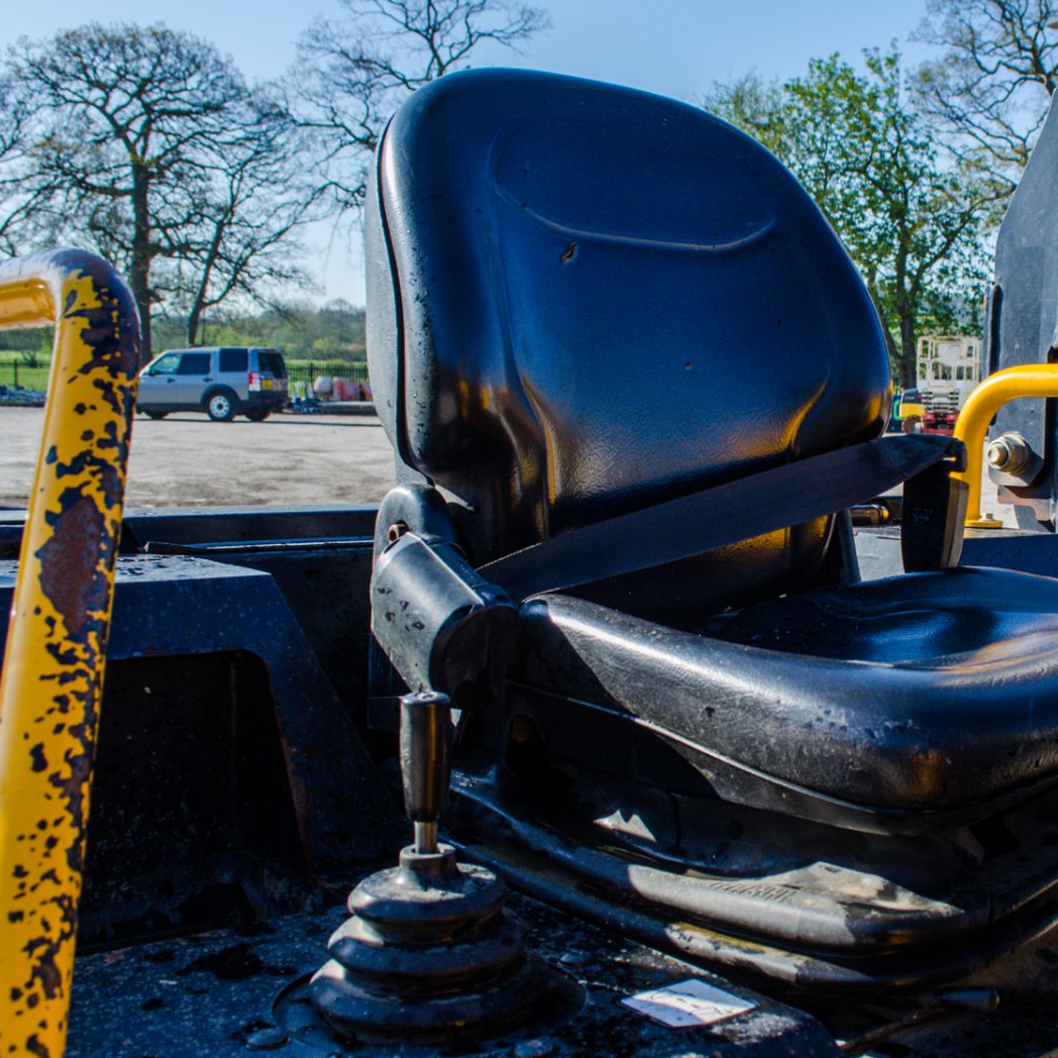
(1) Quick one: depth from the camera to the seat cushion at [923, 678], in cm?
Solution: That's 113 cm.
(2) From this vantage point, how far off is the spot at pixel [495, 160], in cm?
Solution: 142 cm or so.
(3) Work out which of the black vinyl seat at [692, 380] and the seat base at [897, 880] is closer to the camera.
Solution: The seat base, by the look of it.
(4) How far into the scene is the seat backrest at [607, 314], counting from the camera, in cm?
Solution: 144 cm.
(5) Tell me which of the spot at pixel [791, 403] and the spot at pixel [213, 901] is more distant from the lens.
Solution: The spot at pixel [791, 403] lies farther out.
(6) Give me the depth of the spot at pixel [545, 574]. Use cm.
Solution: 135 cm from the camera.
